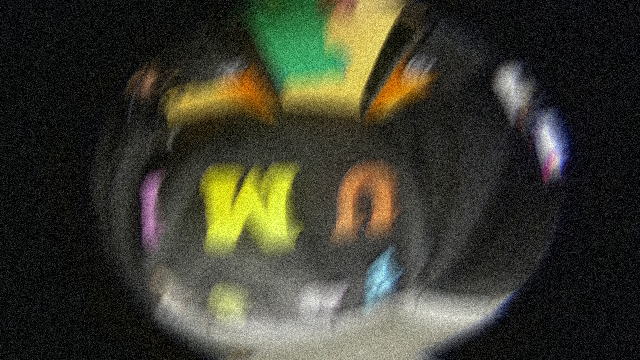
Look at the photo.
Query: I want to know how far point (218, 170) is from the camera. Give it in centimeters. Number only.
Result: 49.9
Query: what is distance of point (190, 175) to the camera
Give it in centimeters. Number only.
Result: 43.4
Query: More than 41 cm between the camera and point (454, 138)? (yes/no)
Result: yes
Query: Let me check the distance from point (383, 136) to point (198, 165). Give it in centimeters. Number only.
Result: 79.2
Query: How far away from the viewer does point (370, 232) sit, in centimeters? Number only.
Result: 66.9
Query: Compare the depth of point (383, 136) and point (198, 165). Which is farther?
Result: point (383, 136)
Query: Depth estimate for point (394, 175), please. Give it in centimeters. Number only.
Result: 69.5
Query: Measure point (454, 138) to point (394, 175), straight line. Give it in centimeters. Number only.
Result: 40.4
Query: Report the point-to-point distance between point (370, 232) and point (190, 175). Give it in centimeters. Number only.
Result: 79.6
